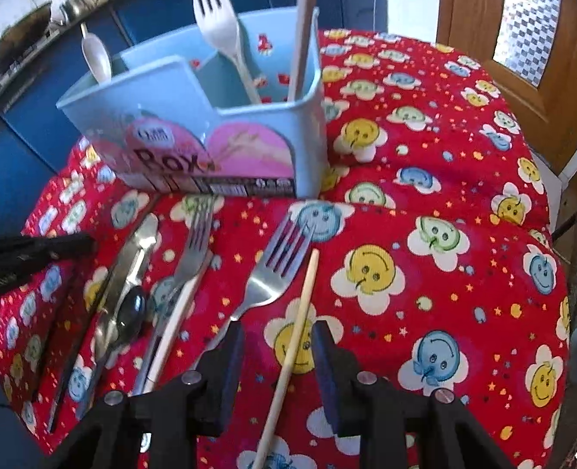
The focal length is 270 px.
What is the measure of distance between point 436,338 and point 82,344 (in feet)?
0.79

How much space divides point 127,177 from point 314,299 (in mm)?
187

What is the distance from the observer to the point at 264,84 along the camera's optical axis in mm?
162

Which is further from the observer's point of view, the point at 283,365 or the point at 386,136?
the point at 386,136

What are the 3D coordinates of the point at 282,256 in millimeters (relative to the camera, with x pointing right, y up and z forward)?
(-3, -12, 151)

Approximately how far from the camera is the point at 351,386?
0.07 meters

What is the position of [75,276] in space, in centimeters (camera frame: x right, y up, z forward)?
(-18.8, -3.2, 17.7)

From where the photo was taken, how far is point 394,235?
0.477 feet

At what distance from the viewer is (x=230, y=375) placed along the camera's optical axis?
8.2cm

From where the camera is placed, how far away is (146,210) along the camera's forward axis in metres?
0.19

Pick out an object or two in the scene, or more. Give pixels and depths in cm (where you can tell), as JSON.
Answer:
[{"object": "white spoon", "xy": [96, 56]}, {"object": "wooden door", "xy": [535, 48]}, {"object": "wooden chopstick", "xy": [297, 324], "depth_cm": 12.9}, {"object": "knife", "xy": [129, 259], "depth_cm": 16.7}, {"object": "steel fork", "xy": [271, 273], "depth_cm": 14.8}, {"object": "white plastic fork", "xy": [219, 26]}]

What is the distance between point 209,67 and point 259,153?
0.215 ft

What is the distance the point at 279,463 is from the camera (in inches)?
3.76

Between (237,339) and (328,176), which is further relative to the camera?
(328,176)

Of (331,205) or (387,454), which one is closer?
(387,454)

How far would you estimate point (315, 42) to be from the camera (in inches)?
4.37

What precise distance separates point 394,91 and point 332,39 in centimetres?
16.5

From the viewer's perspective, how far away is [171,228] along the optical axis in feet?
0.58
